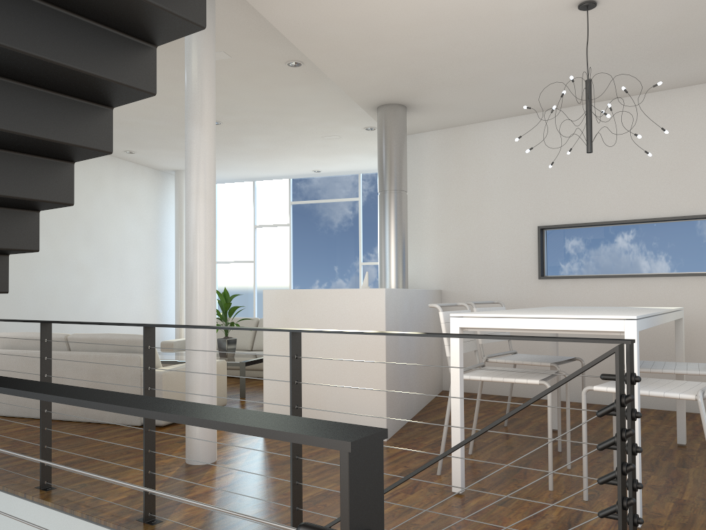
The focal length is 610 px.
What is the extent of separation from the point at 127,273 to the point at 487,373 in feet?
18.1

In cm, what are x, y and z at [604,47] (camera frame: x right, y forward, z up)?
(143, 347, 132)

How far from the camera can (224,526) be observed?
7.03 ft

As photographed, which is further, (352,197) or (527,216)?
(352,197)

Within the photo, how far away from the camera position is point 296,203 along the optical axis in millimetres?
8374

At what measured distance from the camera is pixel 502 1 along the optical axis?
2.91 m

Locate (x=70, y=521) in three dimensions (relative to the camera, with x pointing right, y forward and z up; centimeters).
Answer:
(-108, 233, -92)

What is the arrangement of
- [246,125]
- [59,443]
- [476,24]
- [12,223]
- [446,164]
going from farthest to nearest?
[246,125] > [446,164] > [59,443] > [476,24] > [12,223]

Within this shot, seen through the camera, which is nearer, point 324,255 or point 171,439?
point 171,439

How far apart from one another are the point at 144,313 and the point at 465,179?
441cm

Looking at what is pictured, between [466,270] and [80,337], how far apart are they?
2942mm

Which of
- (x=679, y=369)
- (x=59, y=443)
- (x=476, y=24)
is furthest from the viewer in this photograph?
(x=59, y=443)

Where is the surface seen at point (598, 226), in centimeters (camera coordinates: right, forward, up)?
(181, 452, 40)

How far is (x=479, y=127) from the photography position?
498cm

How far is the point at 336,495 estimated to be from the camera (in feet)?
8.09

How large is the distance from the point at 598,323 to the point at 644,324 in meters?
0.20

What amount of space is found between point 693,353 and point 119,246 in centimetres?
586

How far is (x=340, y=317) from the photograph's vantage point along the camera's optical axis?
3.47 m

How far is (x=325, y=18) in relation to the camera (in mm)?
3081

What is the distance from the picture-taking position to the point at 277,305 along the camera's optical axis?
3.59 meters

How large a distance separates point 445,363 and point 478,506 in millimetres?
2811

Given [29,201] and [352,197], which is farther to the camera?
[352,197]

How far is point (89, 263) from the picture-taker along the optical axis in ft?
21.7
